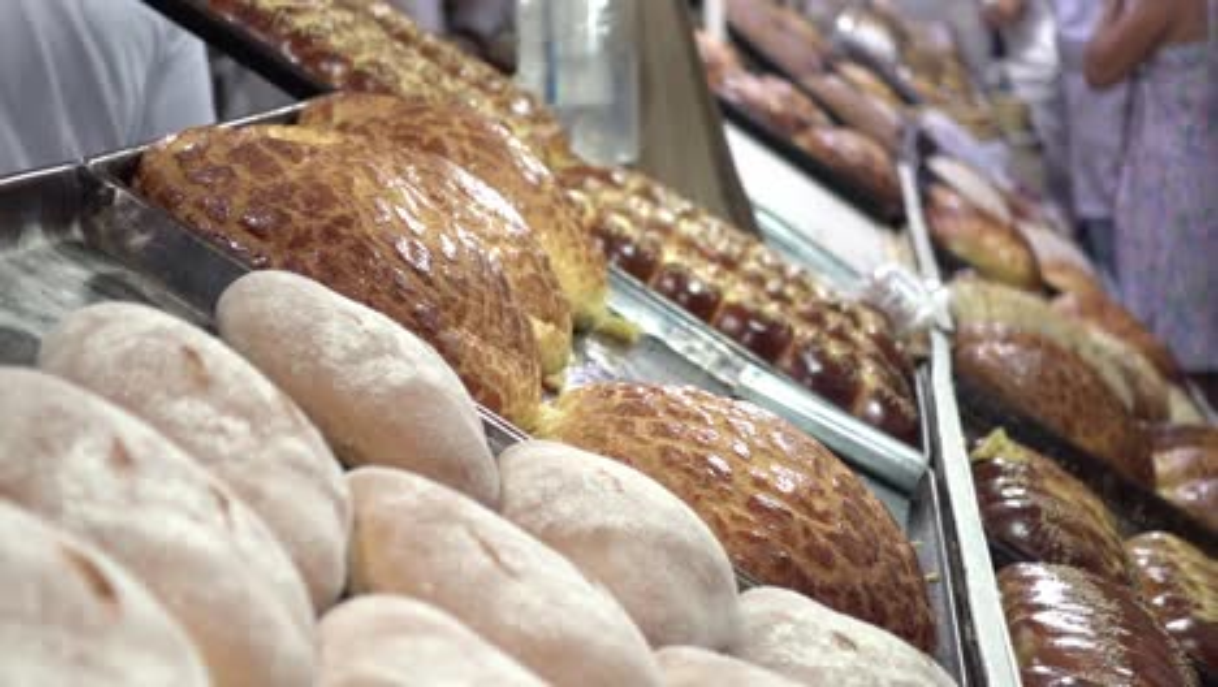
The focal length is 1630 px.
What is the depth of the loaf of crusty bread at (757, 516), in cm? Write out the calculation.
Opposite edges: (570, 390), (936, 643)
Actual span ≈ 42.0 cm
Apparent span = sqrt((936 - 570)^2 + (643 - 390)^2) = 445 px
Distance from the camera = focal length * actual span / apparent span = 1630 * 42.0 / 445 = 153.8 cm
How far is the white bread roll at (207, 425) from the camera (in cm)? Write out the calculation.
Opposite edges: (54, 325), (346, 578)
Actual span ≈ 22.5 cm
Apparent span = sqrt((346 - 54)^2 + (578 - 325)^2) = 386 px
Distance from the camera = focal length * actual span / apparent span = 1630 * 22.5 / 386 = 95.0 cm
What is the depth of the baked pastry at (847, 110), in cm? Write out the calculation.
Opposite edges: (802, 77), (902, 136)
Actual span ≈ 38.7 cm
Apparent span = sqrt((902 - 802)^2 + (136 - 77)^2) = 116 px
Distance from the camera = focal length * actual span / apparent span = 1630 * 38.7 / 116 = 543.8 cm
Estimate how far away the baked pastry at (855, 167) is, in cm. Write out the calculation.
Opposite edges: (794, 135), (901, 213)
Actual span ≈ 37.8 cm
Apparent span = sqrt((901 - 794)^2 + (213 - 135)^2) = 132 px
Distance from the camera = focal length * actual span / apparent span = 1630 * 37.8 / 132 = 466.8 cm
